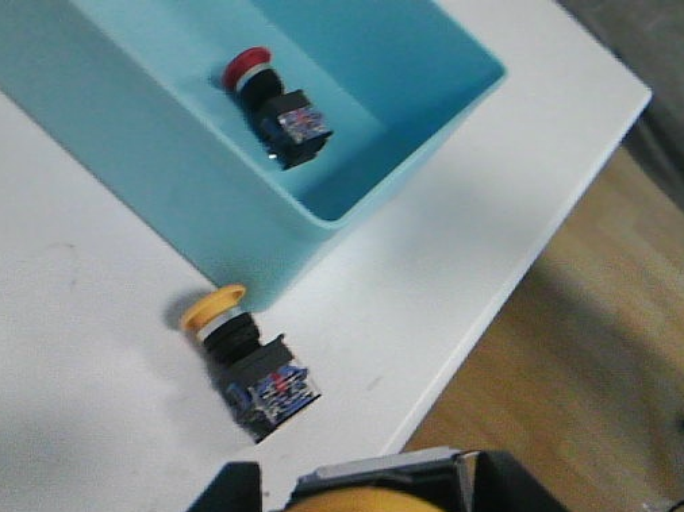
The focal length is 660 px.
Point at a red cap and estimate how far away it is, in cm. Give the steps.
Location: (258, 54)
Opposite edges: (221, 83), (266, 48)
Apparent size = sqrt((266 - 221)^2 + (83 - 48)^2) = 57 px
Physical size ≈ 4.0 cm
Distance = focal length * physical size / apparent size = 660 * 4.0 / 57 = 46.3 cm
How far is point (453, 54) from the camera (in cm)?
48.1
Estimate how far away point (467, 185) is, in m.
0.556
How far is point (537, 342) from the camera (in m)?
1.709
